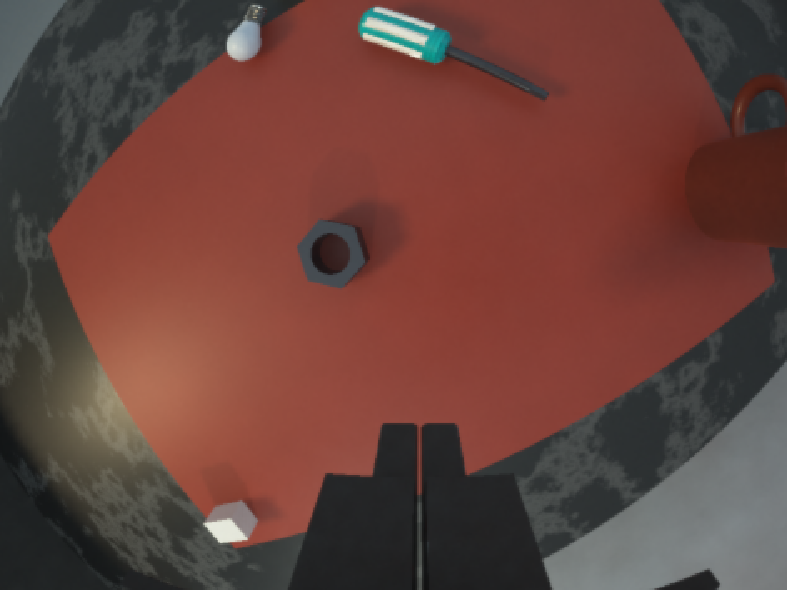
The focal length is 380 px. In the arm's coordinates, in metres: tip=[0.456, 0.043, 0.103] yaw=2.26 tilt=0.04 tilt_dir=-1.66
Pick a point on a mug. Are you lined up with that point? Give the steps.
Mug: pixel (757, 180)
Spot straight below the gripper: (423, 360)
Offset right in the picture ≈ 0.162 m
Offset up in the picture ≈ 0.107 m
Picture right, in the arm's axes = (cos(yaw), sin(yaw)) = (cos(2.26), sin(2.26)) = (-0.636, 0.772)
Picture up, in the arm's axes = (-sin(yaw), cos(yaw)) = (-0.772, -0.636)
Move = offset right · picture right + offset up · picture up = 0.162 · (-0.636, 0.772) + 0.107 · (-0.772, -0.636) = (-0.186, 0.057) m
New position = tip + move = (0.456, 0.043) + (-0.186, 0.057) = (0.270, 0.100) m
Distance to move = √((-0.186)² + 0.057²) = 0.195 m
Lined up (within 0.02 m)? 0.195 ≥ 0.02, so no
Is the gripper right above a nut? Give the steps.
Nut: pixel (315, 259)
Spot straight below the gripper: (423, 360)
Offset right in the picture ≈ -0.057 m
Offset up in the picture ≈ 0.058 m
Picture right, in the arm's axes = (cos(yaw), sin(yaw)) = (cos(2.26), sin(2.26)) = (-0.636, 0.772)
Picture up, in the arm's axes = (-sin(yaw), cos(yaw)) = (-0.772, -0.636)
Move = offset right · picture right + offset up · picture up = -0.057 · (-0.636, 0.772) + 0.058 · (-0.772, -0.636) = (-0.009, -0.081) m
New position = tip + move = (0.456, 0.043) + (-0.009, -0.081) = (0.447, -0.038) m
Distance to move = √((-0.009)² + (-0.081)²) = 0.081 m
Lined up (within 0.02 m)? 0.081 ≥ 0.02, so no
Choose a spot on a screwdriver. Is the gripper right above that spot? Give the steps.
Screwdriver: pixel (431, 45)
Spot straight below the gripper: (423, 360)
Offset right in the picture ≈ 0.004 m
Offset up in the picture ≈ 0.169 m
Picture right, in the arm's axes = (cos(yaw), sin(yaw)) = (cos(2.26), sin(2.26)) = (-0.636, 0.772)
Picture up, in the arm's axes = (-sin(yaw), cos(yaw)) = (-0.772, -0.636)
Move = offset right · picture right + offset up · picture up = 0.004 · (-0.636, 0.772) + 0.169 · (-0.772, -0.636) = (-0.133, -0.104) m
New position = tip + move = (0.456, 0.043) + (-0.133, -0.104) = (0.323, -0.061) m
Distance to move = √((-0.133)² + (-0.104)²) = 0.169 m
Lined up (within 0.02 m)? 0.169 ≥ 0.02, so no
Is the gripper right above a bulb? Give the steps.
Bulb: pixel (247, 35)
Spot straight below the gripper: (423, 360)
Offset right in the picture ≈ -0.100 m
Offset up in the picture ≈ 0.189 m
Picture right, in the arm's axes = (cos(yaw), sin(yaw)) = (cos(2.26), sin(2.26)) = (-0.636, 0.772)
Picture up, in the arm's axes = (-sin(yaw), cos(yaw)) = (-0.772, -0.636)
Move = offset right · picture right + offset up · picture up = -0.100 · (-0.636, 0.772) + 0.189 · (-0.772, -0.636) = (-0.082, -0.197) m
New position = tip + move = (0.456, 0.043) + (-0.082, -0.197) = (0.374, -0.154) m
Distance to move = √((-0.082)² + (-0.197)²) = 0.213 m
Lined up (within 0.02 m)? 0.213 ≥ 0.02, so no
